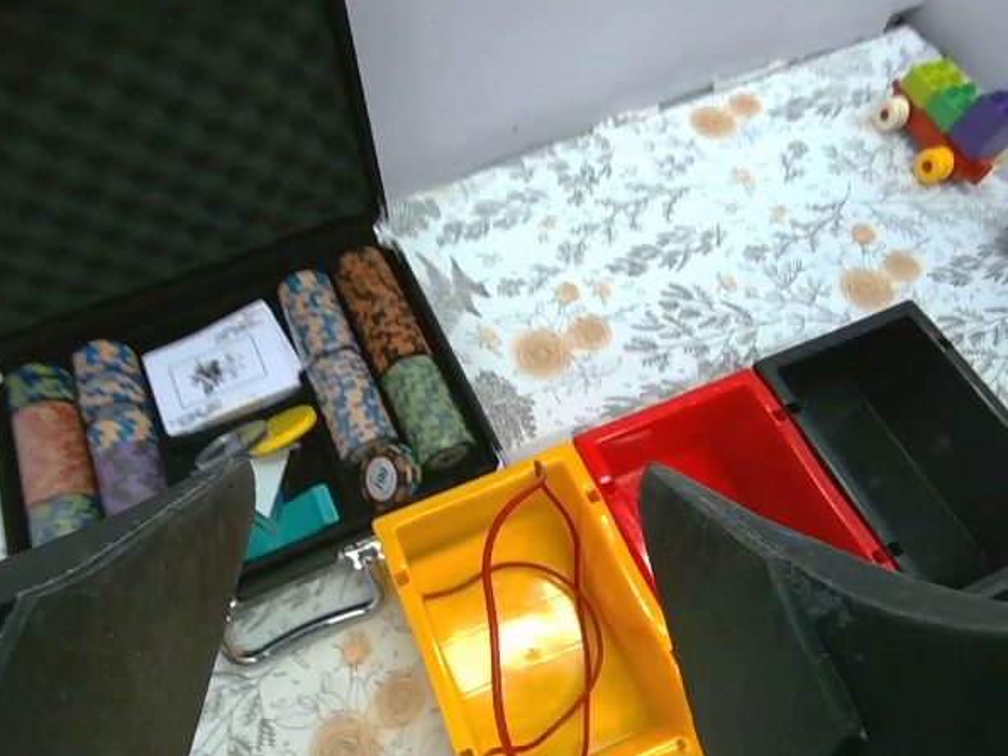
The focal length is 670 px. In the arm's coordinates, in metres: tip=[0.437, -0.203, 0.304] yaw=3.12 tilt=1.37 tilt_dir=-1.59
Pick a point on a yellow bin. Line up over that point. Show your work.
Yellow bin: at (644, 748)
Going straight down, the gripper lands at: (445, 653)
Gap right in the picture: about 0.103 m
Gap up in the picture: about -0.051 m
Picture right, in the arm's axes = (cos(yaw), sin(yaw)) = (cos(3.12), sin(3.12)) = (-1.000, 0.022)
Picture up, in the arm's axes = (-sin(yaw), cos(yaw)) = (-0.022, -1.000)
Move = gap right * picture right + gap up * picture up = 0.103 * (-1.000, 0.022) + (-0.051) * (-0.022, -1.000) = (-0.102, 0.053) m
Target = tip + move = (0.437, -0.203) + (-0.102, 0.053) = (0.335, -0.150) m
Distance to move = sqrt((-0.102)^2 + 0.053^2) = 0.115 m
Lined up already (within 0.02 m)? 0.115 >= 0.02, so no
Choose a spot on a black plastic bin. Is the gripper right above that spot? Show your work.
Black plastic bin: at (900, 419)
Going straight down, the gripper lands at: (445, 653)
Gap right in the picture: about 0.306 m
Gap up in the picture: about 0.147 m
Picture right, in the arm's axes = (cos(yaw), sin(yaw)) = (cos(3.12), sin(3.12)) = (-1.000, 0.022)
Picture up, in the arm's axes = (-sin(yaw), cos(yaw)) = (-0.022, -1.000)
Move = gap right * picture right + gap up * picture up = 0.306 * (-1.000, 0.022) + 0.147 * (-0.022, -1.000) = (-0.309, -0.140) m
Target = tip + move = (0.437, -0.203) + (-0.309, -0.140) = (0.128, -0.343) m
Distance to move = sqrt((-0.309)^2 + (-0.140)^2) = 0.339 m
Lined up (within 0.02 m)? 0.339 >= 0.02, so no
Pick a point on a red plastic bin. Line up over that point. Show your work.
Red plastic bin: at (724, 434)
Going straight down, the gripper lands at: (445, 653)
Gap right in the picture: about 0.178 m
Gap up in the picture: about 0.130 m
Picture right, in the arm's axes = (cos(yaw), sin(yaw)) = (cos(3.12), sin(3.12)) = (-1.000, 0.022)
Picture up, in the arm's axes = (-sin(yaw), cos(yaw)) = (-0.022, -1.000)
Move = gap right * picture right + gap up * picture up = 0.178 * (-1.000, 0.022) + 0.130 * (-0.022, -1.000) = (-0.181, -0.126) m
Target = tip + move = (0.437, -0.203) + (-0.181, -0.126) = (0.256, -0.329) m
Distance to move = sqrt((-0.181)^2 + (-0.126)^2) = 0.221 m
Lined up already (within 0.02 m)? 0.221 >= 0.02, so no
